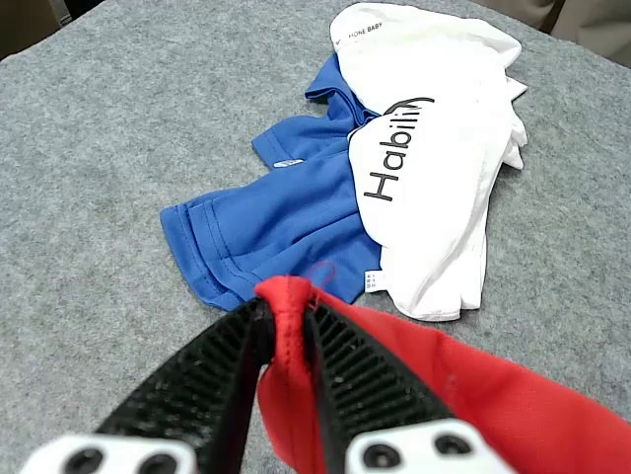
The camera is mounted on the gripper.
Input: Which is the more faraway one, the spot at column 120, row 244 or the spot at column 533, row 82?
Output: The spot at column 533, row 82.
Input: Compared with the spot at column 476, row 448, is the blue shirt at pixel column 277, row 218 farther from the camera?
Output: Yes.
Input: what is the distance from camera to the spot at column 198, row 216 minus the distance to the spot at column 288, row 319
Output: 7.1 inches.
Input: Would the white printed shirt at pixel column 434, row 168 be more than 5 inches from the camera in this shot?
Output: Yes.
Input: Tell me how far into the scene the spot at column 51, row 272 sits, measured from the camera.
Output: 12.0 inches.
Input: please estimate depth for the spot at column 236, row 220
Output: 11.9 inches.
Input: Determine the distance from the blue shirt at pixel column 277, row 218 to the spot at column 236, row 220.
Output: 1.1 inches.
